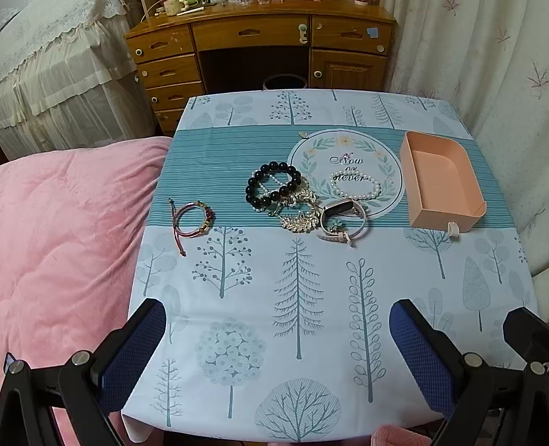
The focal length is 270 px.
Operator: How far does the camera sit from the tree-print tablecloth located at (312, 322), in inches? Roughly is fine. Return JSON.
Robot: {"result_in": 12}
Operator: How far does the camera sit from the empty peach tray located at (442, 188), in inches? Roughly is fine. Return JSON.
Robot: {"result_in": 16}
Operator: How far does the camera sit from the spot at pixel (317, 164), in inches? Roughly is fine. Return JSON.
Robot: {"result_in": 17}
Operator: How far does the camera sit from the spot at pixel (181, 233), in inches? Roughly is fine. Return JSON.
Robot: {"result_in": 15}
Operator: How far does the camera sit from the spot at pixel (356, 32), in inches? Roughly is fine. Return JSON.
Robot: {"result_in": 33}
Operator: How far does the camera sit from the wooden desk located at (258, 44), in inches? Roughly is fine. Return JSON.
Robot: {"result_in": 37}
